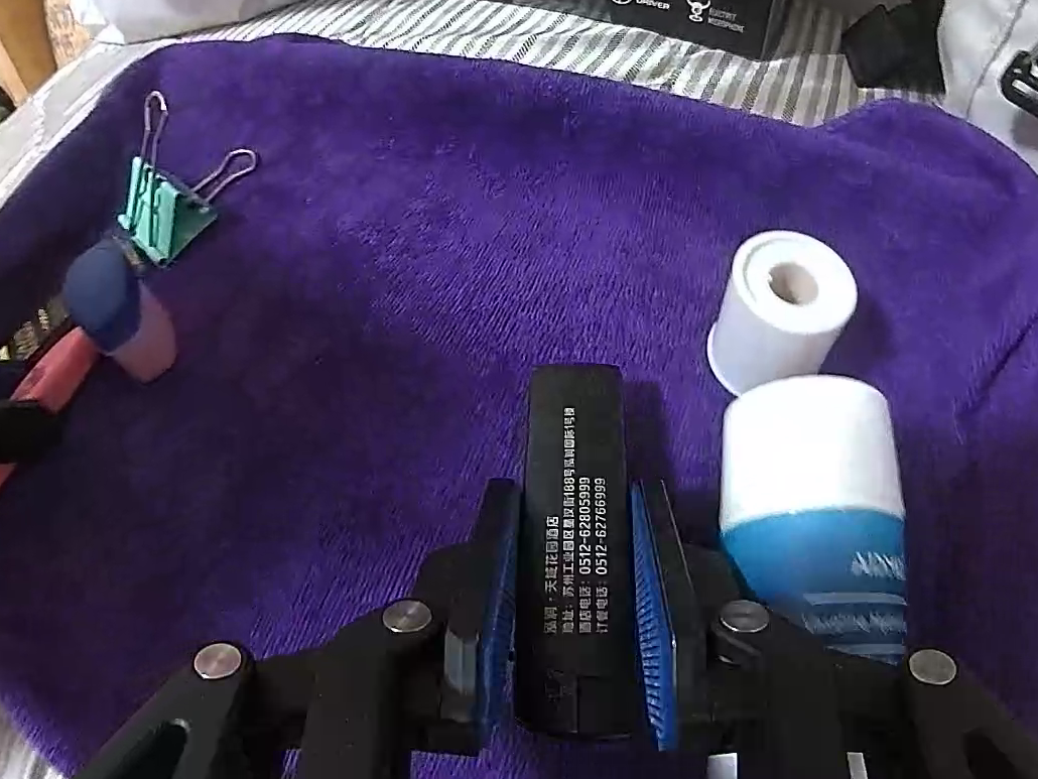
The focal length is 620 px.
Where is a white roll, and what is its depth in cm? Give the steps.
Location: (790, 302)
Opposite edges: (723, 300), (838, 337)
Span in pixels = √((838 - 723)² + (337 - 300)²) = 121 px
Physical span ≈ 2.6 cm
Depth = focal length × physical span / span in pixels = 620 × 2.6 / 121 = 13.3 cm
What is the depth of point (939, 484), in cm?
13.0
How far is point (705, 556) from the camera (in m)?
0.096
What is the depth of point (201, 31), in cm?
27.7
